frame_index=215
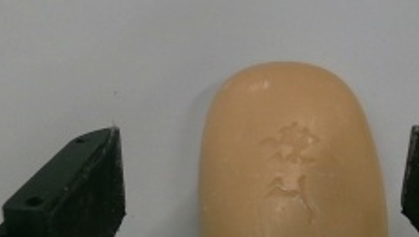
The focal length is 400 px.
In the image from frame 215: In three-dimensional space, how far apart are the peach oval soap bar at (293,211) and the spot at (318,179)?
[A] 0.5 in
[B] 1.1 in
[A] 0.5 in
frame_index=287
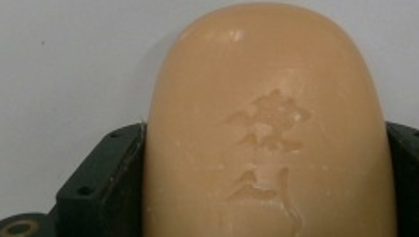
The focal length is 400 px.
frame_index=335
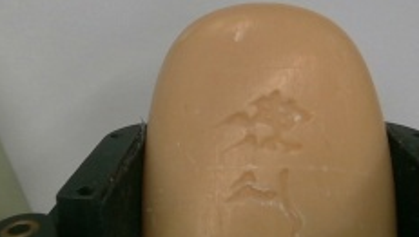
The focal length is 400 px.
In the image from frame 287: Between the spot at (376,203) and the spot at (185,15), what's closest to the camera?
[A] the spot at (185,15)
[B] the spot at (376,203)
[B] the spot at (376,203)
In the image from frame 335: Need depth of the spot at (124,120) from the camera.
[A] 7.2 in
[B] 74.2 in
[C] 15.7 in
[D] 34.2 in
[A] 7.2 in
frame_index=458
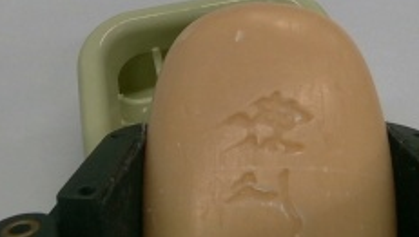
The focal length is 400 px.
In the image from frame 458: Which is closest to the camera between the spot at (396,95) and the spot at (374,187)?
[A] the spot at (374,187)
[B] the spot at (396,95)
[A] the spot at (374,187)
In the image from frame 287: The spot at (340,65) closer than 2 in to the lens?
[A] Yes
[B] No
[B] No
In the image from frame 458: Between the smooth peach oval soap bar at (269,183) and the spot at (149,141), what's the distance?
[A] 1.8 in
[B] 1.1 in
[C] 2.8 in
[B] 1.1 in
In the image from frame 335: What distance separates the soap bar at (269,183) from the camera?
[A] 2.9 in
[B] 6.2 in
[A] 2.9 in
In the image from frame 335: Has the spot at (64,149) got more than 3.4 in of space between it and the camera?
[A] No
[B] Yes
[B] Yes
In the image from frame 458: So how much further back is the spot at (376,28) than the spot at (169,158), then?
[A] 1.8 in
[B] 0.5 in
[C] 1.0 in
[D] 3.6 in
[D] 3.6 in
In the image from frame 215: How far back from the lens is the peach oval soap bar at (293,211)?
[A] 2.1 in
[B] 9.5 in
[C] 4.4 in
[C] 4.4 in
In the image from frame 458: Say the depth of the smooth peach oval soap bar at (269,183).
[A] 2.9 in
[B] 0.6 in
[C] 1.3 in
[A] 2.9 in
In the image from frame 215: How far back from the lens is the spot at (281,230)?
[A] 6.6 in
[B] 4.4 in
[B] 4.4 in
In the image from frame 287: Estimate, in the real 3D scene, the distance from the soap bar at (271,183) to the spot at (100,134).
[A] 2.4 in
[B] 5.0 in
[A] 2.4 in
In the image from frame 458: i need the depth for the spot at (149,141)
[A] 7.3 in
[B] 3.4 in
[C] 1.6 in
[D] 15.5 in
[B] 3.4 in
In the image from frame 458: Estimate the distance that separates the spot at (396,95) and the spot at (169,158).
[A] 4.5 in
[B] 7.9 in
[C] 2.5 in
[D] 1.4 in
[A] 4.5 in
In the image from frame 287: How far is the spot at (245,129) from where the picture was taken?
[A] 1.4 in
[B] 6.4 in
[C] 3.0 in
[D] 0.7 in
[C] 3.0 in
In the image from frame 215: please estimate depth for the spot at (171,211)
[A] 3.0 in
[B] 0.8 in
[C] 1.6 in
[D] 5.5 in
[D] 5.5 in
